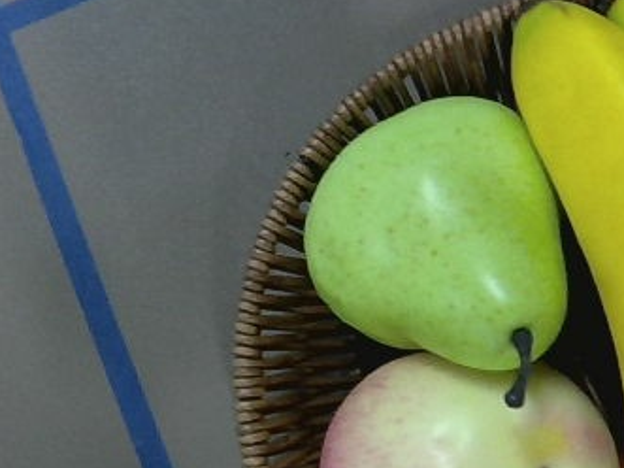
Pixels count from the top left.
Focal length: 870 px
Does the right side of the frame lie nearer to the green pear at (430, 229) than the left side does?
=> Yes.
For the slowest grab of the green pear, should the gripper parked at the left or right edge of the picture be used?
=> Left.
